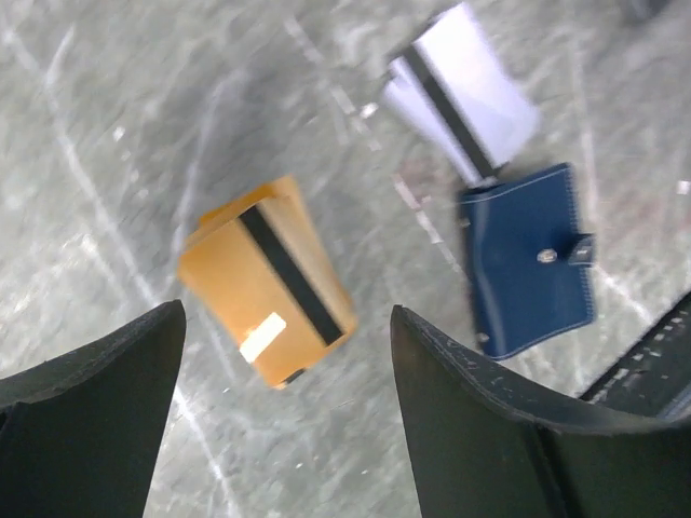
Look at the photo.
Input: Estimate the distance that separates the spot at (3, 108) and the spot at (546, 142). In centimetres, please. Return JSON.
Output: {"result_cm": 29.4}
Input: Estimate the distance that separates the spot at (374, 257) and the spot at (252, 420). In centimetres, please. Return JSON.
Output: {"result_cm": 11.6}
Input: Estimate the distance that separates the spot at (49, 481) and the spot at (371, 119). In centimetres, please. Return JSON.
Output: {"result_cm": 22.5}
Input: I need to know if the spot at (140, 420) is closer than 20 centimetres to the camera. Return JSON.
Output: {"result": true}
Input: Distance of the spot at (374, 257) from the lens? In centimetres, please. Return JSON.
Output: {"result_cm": 27.0}
